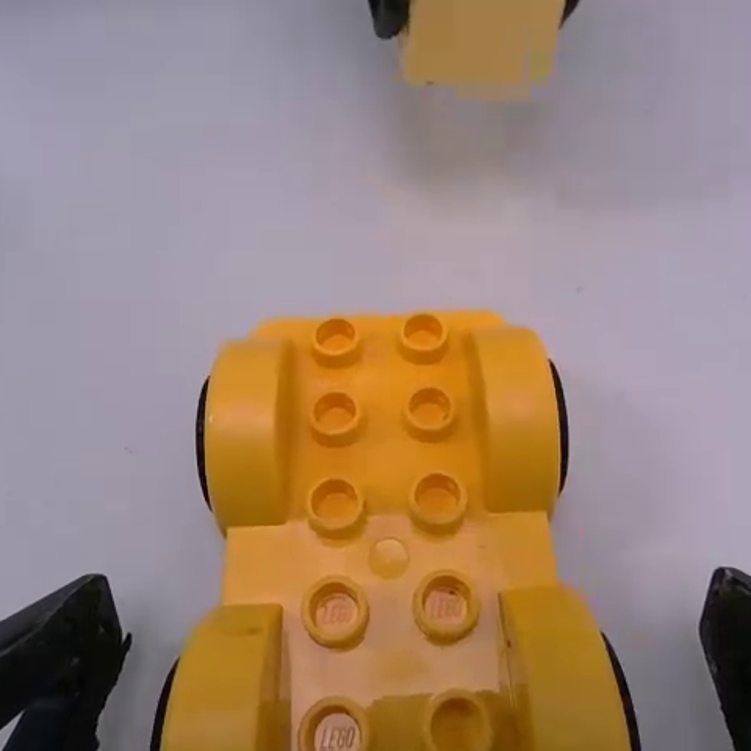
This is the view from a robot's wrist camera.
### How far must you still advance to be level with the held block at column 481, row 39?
7.9 centimeters

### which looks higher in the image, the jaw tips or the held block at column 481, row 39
the held block at column 481, row 39

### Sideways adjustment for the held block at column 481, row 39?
1.5 centimeters right

